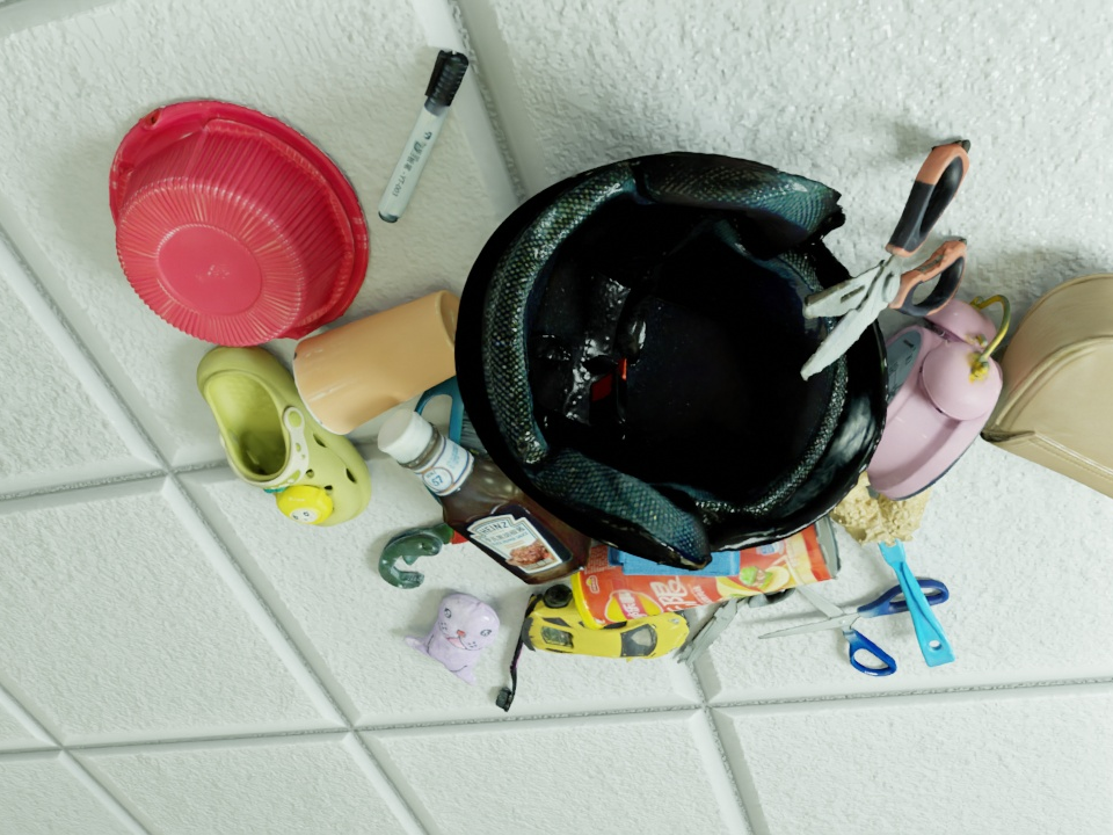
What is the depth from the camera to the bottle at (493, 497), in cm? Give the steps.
Edges: (383, 425), (570, 573)
Actual size parallel to the image plane ≈ 18.2 cm
Apparent size = sqrt((570 - 383)^2 + (573 - 425)^2) = 238 px
Focal length ≈ 1060 px
Distance from the camera = focal length * actual size / apparent size = 1060 * 18.2 / 238 = 81.1 cm
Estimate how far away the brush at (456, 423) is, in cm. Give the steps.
Edges: (447, 379), (482, 459)
Actual size parallel to the image plane ≈ 6.9 cm
Apparent size = sqrt((482 - 447)^2 + (459 - 379)^2) = 87 px
Distance from the camera = focal length * actual size / apparent size = 1060 * 6.9 / 87 = 84.1 cm
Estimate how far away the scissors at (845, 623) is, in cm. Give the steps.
Edges: (759, 637), (947, 589)
Actual size parallel to the image plane ≈ 17.1 cm
Apparent size = sqrt((947 - 759)^2 + (637 - 589)^2) = 194 px
Distance from the camera = focal length * actual size / apparent size = 1060 * 17.1 / 194 = 93.4 cm
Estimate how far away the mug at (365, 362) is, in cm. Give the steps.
Edges: (295, 383), (456, 323)
Actual size parallel to the image plane ≈ 12.8 cm
Apparent size = sqrt((456 - 295)^2 + (383 - 323)^2) = 172 px
Distance from the camera = focal length * actual size / apparent size = 1060 * 12.8 / 172 = 78.9 cm
